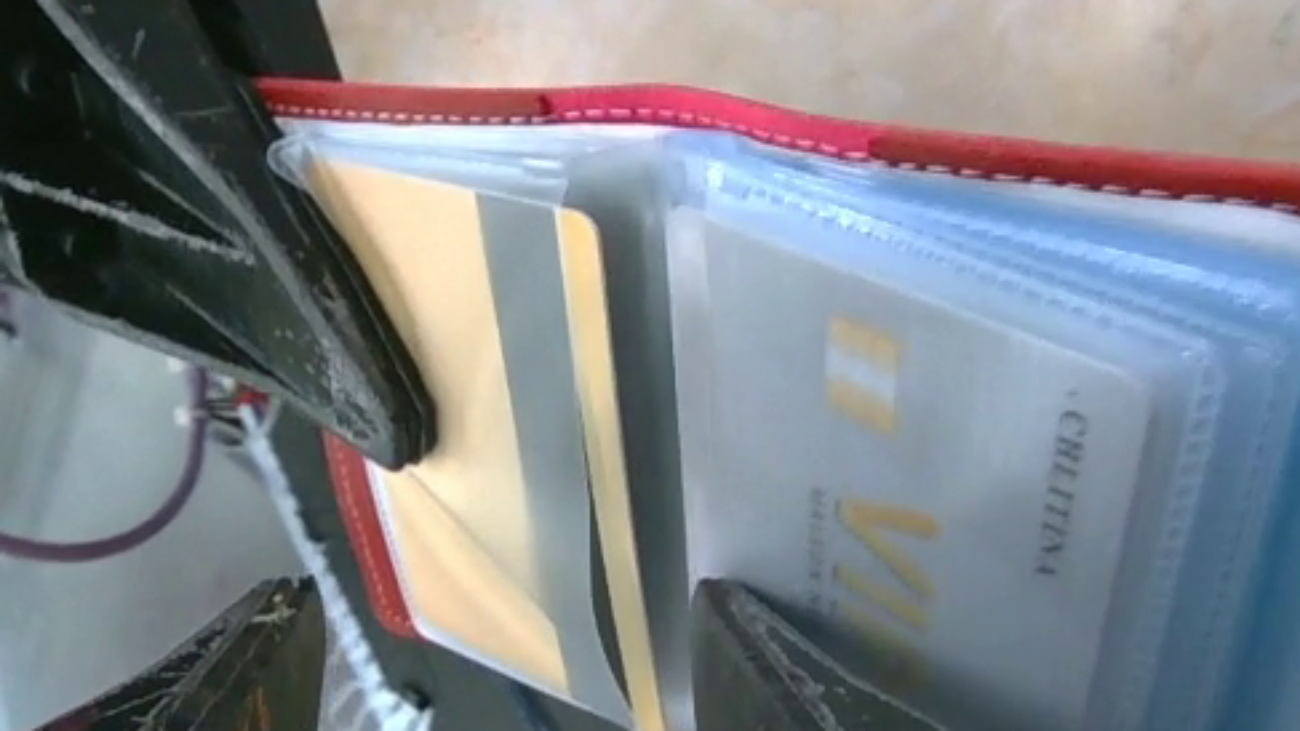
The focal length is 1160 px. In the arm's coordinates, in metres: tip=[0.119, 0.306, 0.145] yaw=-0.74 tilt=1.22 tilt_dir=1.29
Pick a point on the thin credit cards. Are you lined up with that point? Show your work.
Thin credit cards: at (922, 489)
Going straight down, the gripper lands at: (596, 601)
Error right in the picture ≈ 0.054 m
Error up in the picture ≈ 0.012 m
Picture right, in the arm's axes = (cos(yaw), sin(yaw)) = (cos(-0.74), sin(-0.74)) = (0.738, -0.674)
Picture up, in the arm's axes = (-sin(yaw), cos(yaw)) = (0.674, 0.738)
Move = error right × picture right + error up × picture up = 0.054 × (0.738, -0.674) + 0.012 × (0.674, 0.738) = (0.048, -0.028) m
New position = tip + move = (0.119, 0.306) + (0.048, -0.028) = (0.167, 0.278) m
Distance to move = √(0.048² + (-0.028)²) = 0.056 m
Lined up (within 0.02 m)? 0.056 ≥ 0.02, so no
